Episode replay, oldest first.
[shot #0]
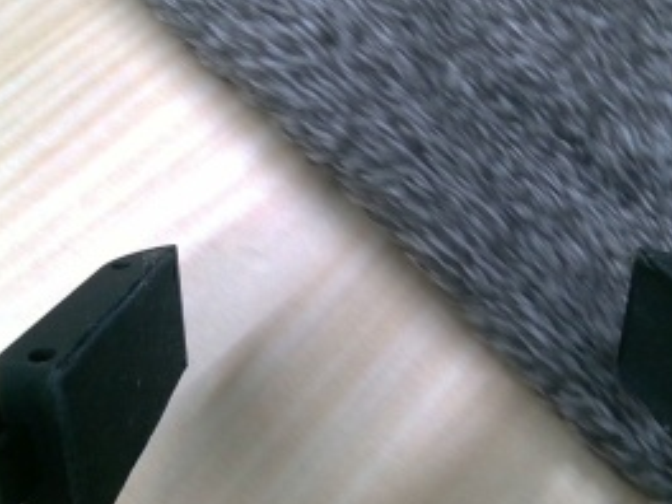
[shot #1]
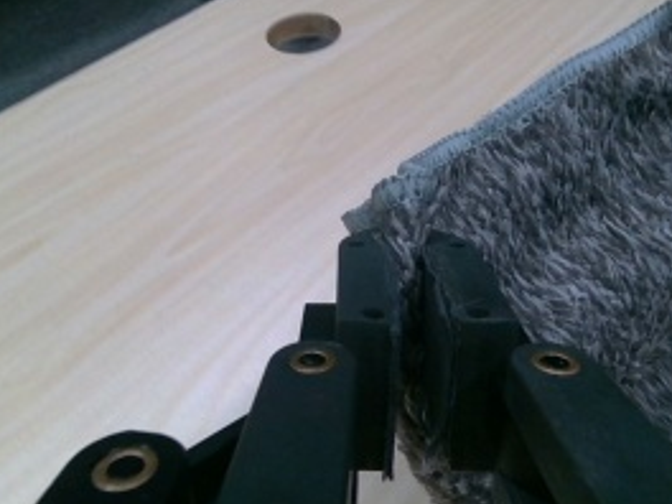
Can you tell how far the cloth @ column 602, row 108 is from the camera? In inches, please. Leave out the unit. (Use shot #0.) 4.8
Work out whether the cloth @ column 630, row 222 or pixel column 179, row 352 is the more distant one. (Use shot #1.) pixel column 179, row 352
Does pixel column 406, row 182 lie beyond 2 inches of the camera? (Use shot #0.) yes
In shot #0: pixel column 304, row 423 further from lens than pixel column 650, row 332 yes
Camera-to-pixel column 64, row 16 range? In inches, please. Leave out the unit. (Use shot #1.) 66.5
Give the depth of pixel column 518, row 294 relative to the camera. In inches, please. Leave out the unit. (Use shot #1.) 4.0
